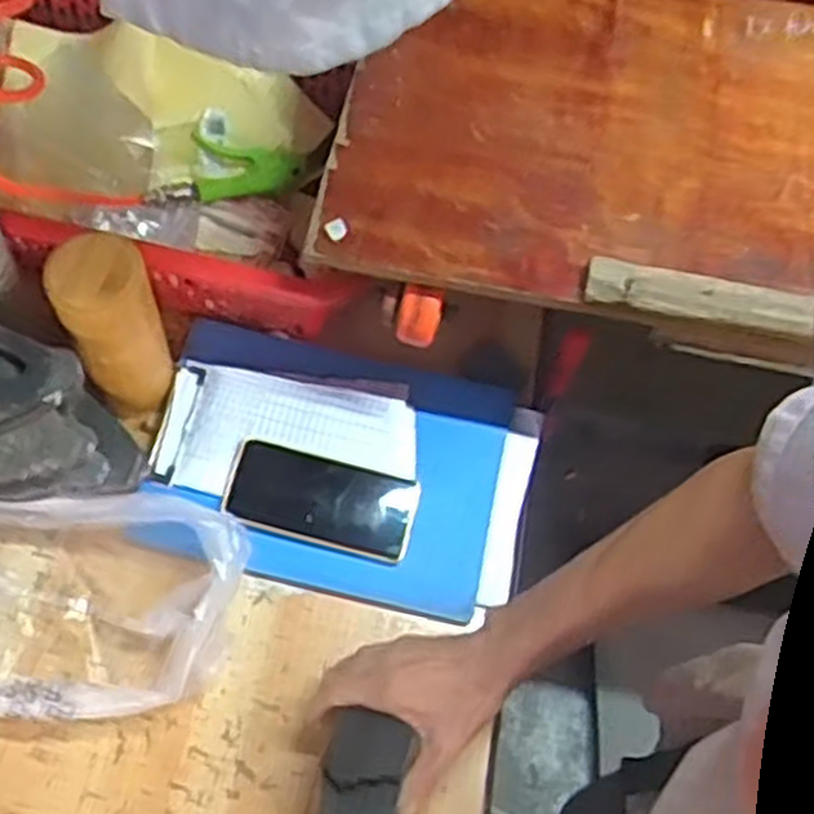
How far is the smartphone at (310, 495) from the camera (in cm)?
85.8
